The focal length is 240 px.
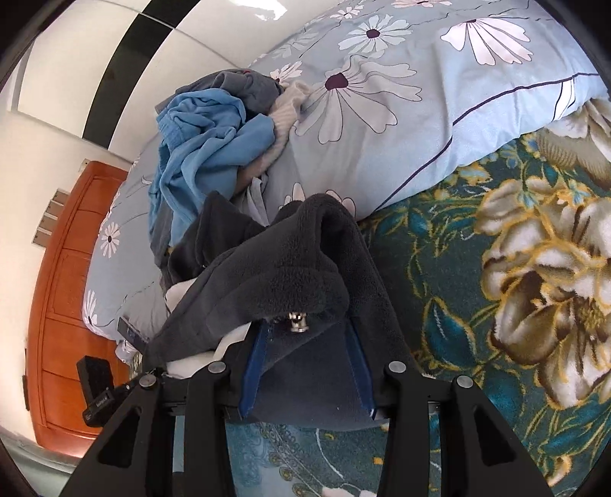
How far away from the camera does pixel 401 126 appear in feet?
0.522

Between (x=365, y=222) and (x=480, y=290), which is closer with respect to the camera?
(x=480, y=290)

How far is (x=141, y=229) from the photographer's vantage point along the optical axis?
0.774 meters

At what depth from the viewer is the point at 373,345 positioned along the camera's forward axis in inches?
3.51

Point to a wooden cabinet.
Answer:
(69, 287)

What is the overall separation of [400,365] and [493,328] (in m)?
0.109

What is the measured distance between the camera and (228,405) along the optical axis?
0.063m

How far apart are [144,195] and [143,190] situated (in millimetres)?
29

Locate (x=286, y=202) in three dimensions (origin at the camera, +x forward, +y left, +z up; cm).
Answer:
(25.3, 2.1, 6.7)

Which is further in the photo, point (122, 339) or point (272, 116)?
point (122, 339)

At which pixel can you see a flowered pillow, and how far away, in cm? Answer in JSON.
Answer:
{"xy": [420, 115], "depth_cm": 14.9}

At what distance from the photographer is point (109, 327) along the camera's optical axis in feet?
2.055

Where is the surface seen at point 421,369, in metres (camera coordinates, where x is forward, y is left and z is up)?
(0.150, -0.089, -0.081)

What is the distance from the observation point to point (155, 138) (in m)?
0.960

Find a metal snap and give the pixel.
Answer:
(298, 321)

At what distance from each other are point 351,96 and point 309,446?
371 mm

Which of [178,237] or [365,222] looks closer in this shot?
[365,222]

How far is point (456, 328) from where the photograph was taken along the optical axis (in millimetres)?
142

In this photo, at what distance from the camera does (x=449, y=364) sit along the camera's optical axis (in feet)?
0.450

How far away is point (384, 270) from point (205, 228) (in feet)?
0.562
